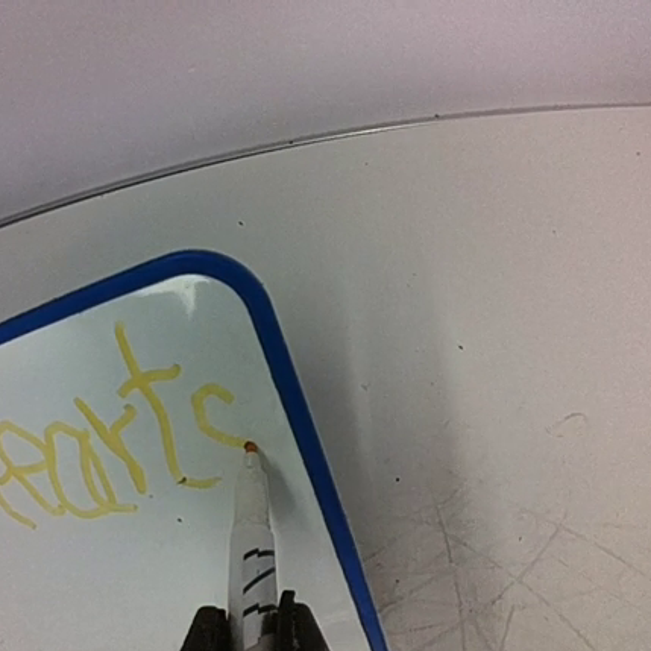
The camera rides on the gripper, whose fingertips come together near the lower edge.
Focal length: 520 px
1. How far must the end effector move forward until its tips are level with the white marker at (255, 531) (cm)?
2.1 centimetres
